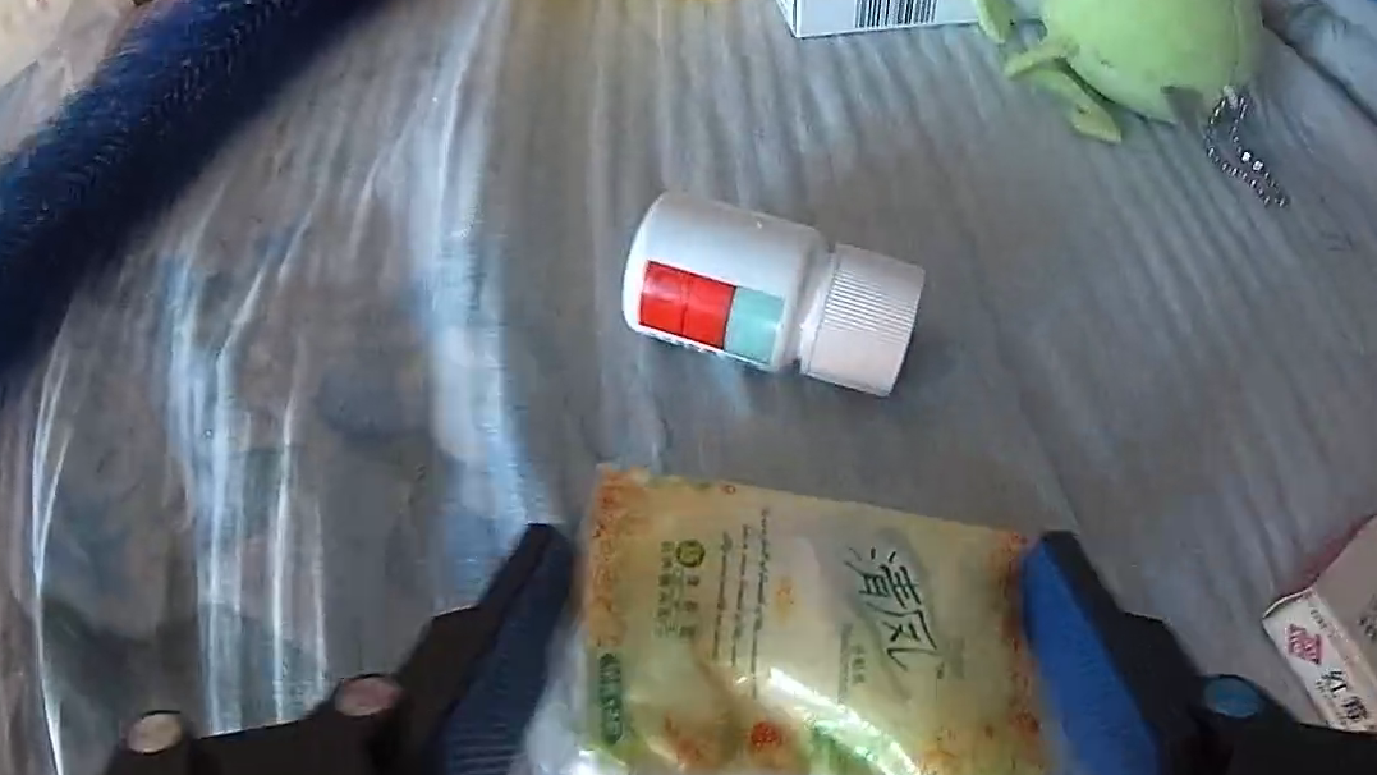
To get the green plush ball at pixel [1152, 12] over to the white pill bottle at pixel [733, 283], would it have to go right or left in the image? -> left
Would a 1 cm gap between the fingers be wide enough for the white pill bottle at pixel [733, 283]? True or false? -> false
Starting from the green plush ball at pixel [1152, 12], which way in the image do you go to reach the white pill bottle at pixel [733, 283]: up or down? -> down
